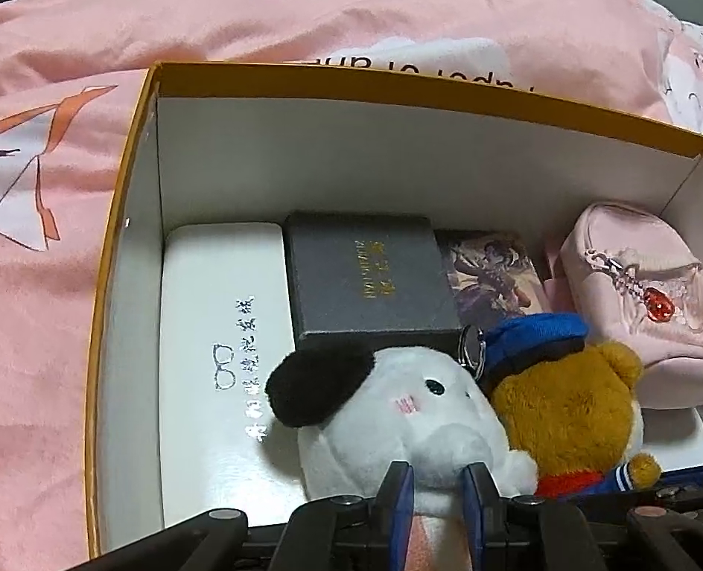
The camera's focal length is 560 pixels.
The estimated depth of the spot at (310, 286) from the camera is 24.3 centimeters.
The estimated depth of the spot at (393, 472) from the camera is 12.9 centimeters.
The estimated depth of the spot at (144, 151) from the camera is 18.6 centimeters.
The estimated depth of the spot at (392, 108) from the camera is 23.7 centimeters.
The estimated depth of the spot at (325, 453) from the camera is 16.9 centimeters.
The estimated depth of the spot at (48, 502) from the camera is 16.2 centimeters.
